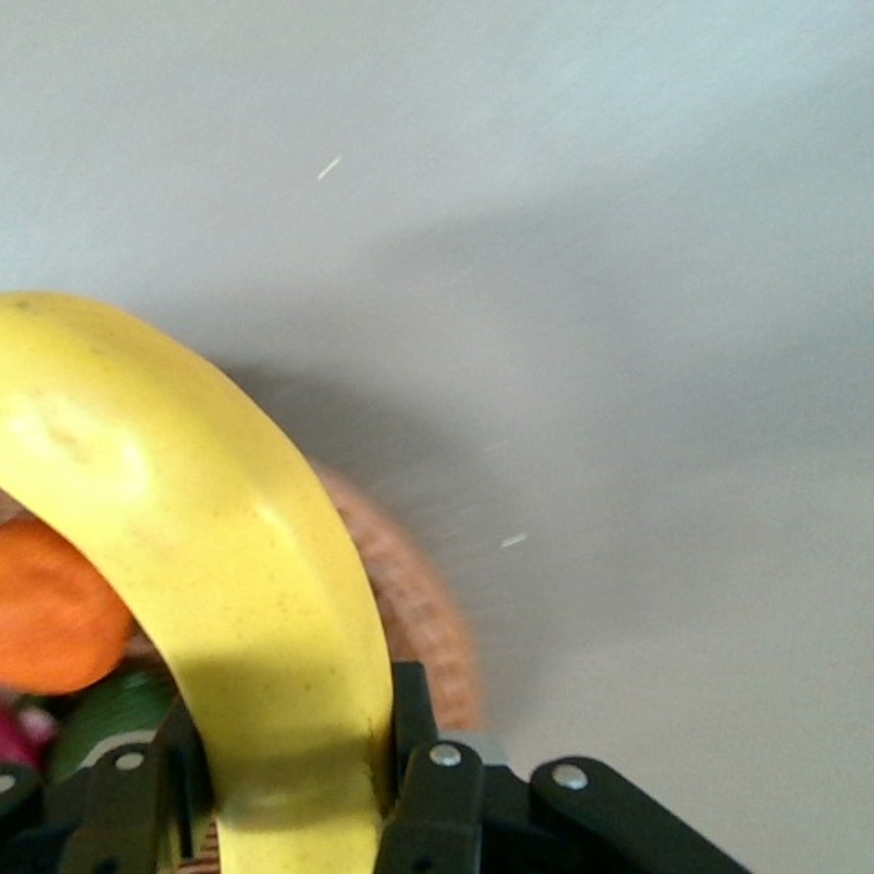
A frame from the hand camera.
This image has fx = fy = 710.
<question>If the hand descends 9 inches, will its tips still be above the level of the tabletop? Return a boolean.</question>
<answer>False.</answer>
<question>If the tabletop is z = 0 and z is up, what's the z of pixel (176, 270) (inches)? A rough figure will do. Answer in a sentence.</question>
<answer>Pixel (176, 270) is 0 inches above the tabletop.</answer>
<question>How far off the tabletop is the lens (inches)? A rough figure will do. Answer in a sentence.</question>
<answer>The camera is 12 inches above the tabletop.</answer>
